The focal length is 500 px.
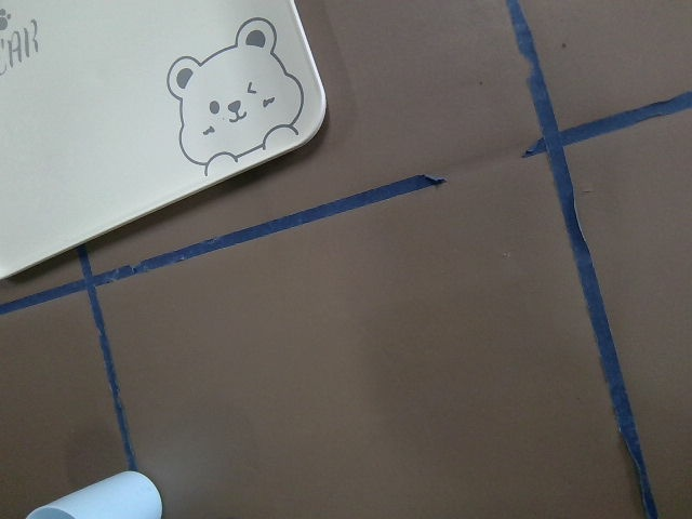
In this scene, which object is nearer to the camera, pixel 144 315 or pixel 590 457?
pixel 590 457

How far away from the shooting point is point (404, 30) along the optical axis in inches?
13.85

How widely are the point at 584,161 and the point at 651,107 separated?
1.94 inches

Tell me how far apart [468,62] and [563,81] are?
0.206 feet

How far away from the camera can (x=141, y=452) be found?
437 mm

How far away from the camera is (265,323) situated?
1.297 feet

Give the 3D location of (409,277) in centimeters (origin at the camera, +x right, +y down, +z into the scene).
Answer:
(4.5, 1.4, 35.9)

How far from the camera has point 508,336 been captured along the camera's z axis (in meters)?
0.34

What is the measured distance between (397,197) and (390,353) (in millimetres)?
113

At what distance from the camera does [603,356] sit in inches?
12.73

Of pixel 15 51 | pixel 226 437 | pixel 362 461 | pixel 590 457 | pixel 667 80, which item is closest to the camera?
pixel 667 80

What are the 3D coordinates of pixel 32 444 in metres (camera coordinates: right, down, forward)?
(-0.300, 0.178, 0.475)

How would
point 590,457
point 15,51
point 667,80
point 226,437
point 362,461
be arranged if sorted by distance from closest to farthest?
point 667,80, point 590,457, point 362,461, point 226,437, point 15,51

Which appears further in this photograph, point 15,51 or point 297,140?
point 15,51

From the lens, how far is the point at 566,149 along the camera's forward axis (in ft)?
1.06

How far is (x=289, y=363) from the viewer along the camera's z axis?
391 millimetres

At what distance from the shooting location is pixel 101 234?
42.8 cm

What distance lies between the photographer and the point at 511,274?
338mm

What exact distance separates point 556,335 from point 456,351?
2.61 inches

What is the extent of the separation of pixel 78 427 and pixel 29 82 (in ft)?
1.05

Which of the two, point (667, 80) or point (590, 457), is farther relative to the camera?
point (590, 457)

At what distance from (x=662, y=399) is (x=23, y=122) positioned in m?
0.56

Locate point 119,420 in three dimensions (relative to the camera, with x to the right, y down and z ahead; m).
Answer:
(-0.202, 0.144, 0.443)
